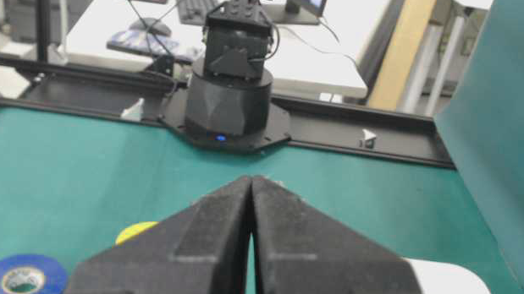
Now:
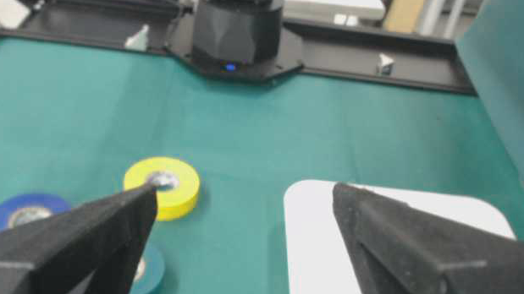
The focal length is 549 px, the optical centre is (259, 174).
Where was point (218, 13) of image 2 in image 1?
[211, 87]
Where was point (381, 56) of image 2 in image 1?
[364, 131]
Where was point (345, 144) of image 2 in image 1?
[331, 212]
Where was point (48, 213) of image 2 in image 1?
[40, 275]
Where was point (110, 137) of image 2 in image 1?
[104, 202]
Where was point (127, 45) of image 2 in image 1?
[123, 116]
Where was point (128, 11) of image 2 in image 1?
[124, 85]
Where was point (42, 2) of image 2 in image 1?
[42, 75]
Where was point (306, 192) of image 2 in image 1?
hidden
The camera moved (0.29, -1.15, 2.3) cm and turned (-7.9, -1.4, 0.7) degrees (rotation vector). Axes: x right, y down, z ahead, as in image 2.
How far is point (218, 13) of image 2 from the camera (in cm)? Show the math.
In image 1: (211, 87)
Lens distortion: small
Corrected for the turn = (211, 87) rotated by (7.9, 1.4, -0.7) degrees = (222, 8)
Shift in y = 8 - 13 = -5 px, too small to triangulate
Depth by eye ≈ 71.8 cm
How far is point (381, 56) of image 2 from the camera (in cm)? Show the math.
In image 1: (364, 131)
Lens distortion: small
Corrected for the turn = (364, 131) rotated by (7.9, 1.4, -0.7) degrees = (379, 52)
Shift in y = 52 - 56 = -4 px, too small to triangulate
Depth by eye ≈ 85.2 cm
